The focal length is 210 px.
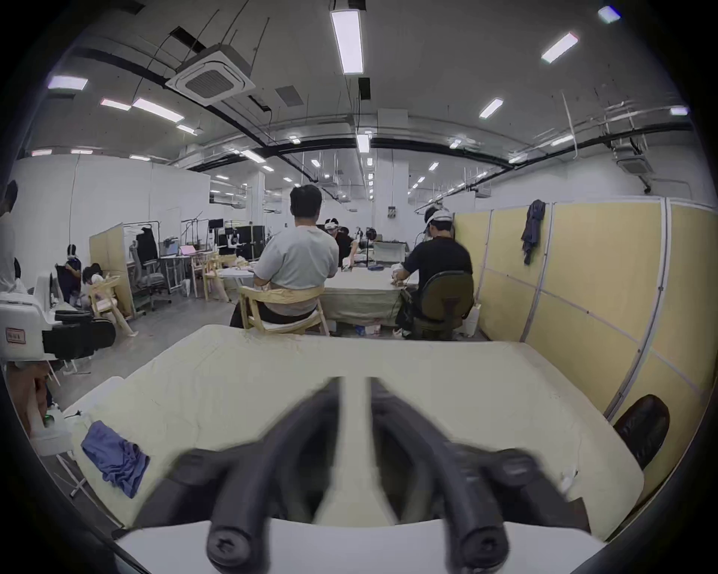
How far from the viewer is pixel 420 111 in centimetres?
510.8

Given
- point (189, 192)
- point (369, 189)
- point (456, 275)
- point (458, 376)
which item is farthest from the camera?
point (369, 189)

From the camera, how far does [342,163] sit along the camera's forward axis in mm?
6942

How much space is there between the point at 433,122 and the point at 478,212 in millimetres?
5768

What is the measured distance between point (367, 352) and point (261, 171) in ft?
28.38

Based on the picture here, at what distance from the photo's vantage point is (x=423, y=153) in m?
5.96

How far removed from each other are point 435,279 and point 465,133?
7.50 meters

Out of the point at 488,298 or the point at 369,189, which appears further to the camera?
the point at 369,189

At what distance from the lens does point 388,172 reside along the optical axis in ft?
19.32

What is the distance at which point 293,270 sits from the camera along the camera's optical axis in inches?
45.39

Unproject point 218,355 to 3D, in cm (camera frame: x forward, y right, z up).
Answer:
(82.9, -66.4, -31.9)

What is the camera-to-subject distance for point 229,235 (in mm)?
5413

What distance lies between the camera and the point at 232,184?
6962mm

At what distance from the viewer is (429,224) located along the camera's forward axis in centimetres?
150.1

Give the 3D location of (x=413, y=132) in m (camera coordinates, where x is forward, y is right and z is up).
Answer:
(5.364, 1.680, 4.871)

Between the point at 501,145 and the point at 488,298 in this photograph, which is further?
the point at 501,145

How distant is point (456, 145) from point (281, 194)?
262.52 inches

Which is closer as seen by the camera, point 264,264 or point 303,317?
point 264,264

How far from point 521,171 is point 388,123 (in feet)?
16.01

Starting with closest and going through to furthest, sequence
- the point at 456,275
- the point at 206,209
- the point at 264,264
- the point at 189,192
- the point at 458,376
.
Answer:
the point at 458,376 → the point at 264,264 → the point at 456,275 → the point at 189,192 → the point at 206,209

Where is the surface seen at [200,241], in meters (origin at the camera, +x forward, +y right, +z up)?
(4.359, -4.075, 1.191)

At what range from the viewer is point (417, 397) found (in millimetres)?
665

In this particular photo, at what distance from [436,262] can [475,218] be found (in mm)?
1521
